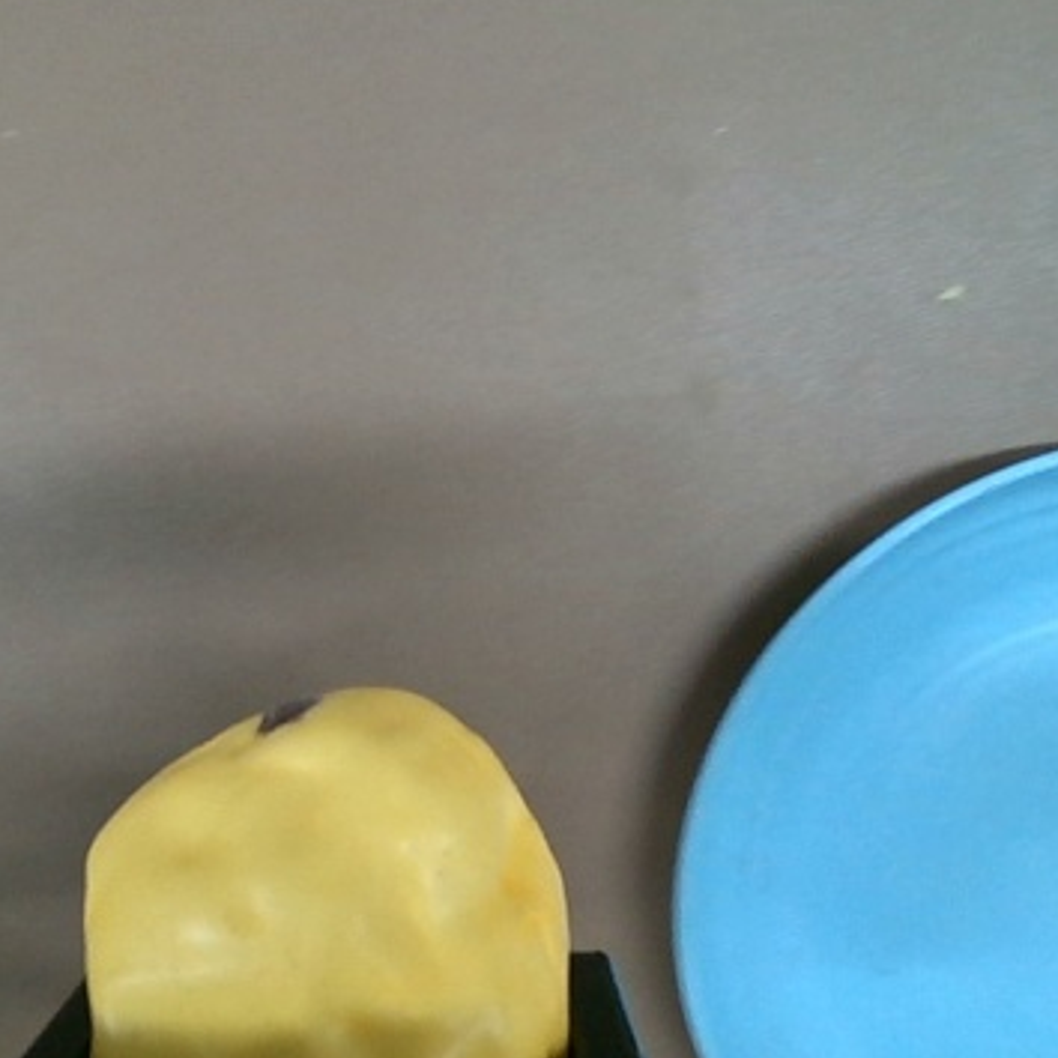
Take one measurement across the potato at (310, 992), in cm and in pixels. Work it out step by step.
Actual size: about 5.7 cm
Endpoints: (88, 992), (566, 992)
Size in the image = 566 - 88 = 478 px
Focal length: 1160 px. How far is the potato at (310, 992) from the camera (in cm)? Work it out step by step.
Depth = focal length * actual size / size in the image = 1160 * 5.7 / 478 = 13.8 cm
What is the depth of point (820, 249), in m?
0.24
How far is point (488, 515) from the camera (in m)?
0.26
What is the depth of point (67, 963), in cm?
28.6
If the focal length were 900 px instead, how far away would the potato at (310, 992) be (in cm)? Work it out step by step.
Depth = focal length * actual size / size in the image = 900 * 5.7 / 478 = 10.7 cm
